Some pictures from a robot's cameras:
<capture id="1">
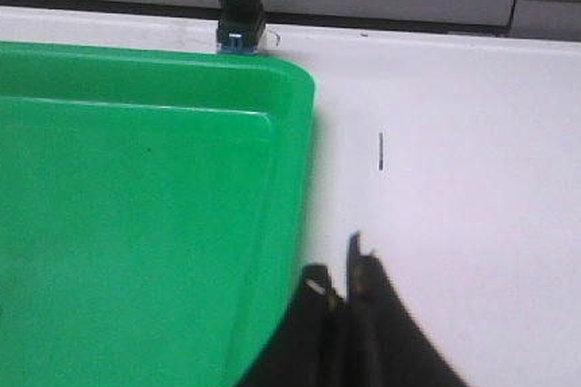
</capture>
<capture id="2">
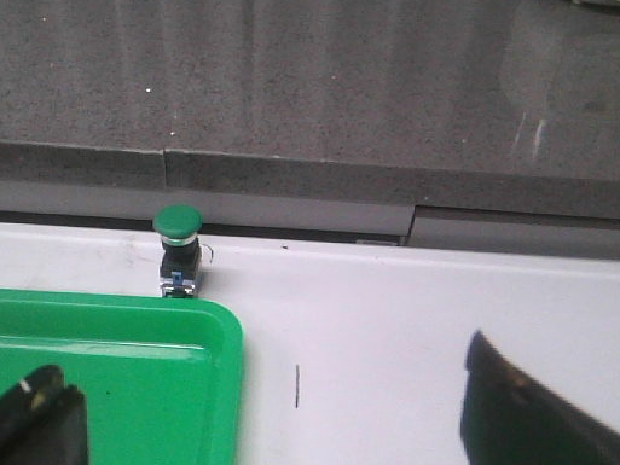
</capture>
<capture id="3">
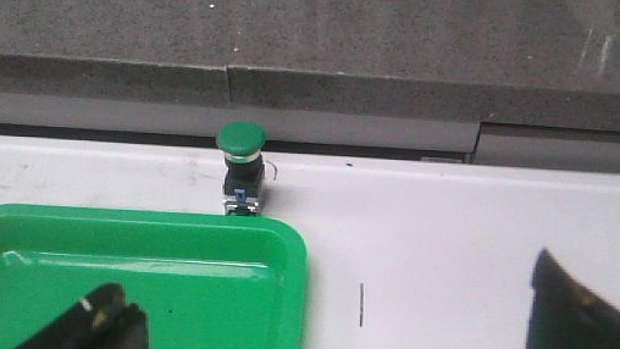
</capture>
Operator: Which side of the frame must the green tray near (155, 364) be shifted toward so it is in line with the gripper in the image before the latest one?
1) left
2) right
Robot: 2
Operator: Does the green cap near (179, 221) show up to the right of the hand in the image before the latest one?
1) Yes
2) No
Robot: 2
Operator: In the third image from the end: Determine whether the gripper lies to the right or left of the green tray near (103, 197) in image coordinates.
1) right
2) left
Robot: 1
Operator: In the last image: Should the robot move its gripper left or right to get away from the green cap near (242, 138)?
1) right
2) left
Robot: 1
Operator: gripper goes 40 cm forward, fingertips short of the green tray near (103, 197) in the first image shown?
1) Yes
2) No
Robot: 2
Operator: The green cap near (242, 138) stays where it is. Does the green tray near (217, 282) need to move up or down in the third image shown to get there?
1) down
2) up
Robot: 2
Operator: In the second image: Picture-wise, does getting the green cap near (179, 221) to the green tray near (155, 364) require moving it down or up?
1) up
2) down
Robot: 2
